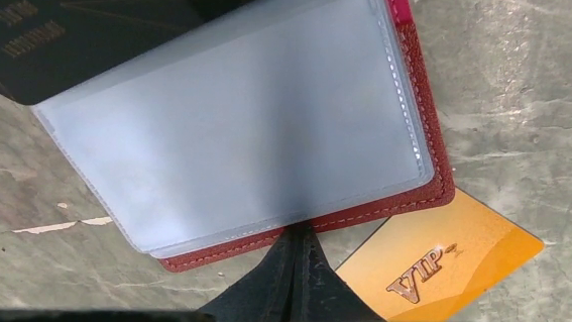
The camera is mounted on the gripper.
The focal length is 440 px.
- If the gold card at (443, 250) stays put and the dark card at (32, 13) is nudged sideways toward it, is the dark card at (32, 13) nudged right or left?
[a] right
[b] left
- a
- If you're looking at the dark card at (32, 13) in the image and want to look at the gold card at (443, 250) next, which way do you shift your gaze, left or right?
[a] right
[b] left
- a
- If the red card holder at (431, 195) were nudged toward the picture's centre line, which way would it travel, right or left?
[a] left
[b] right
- a
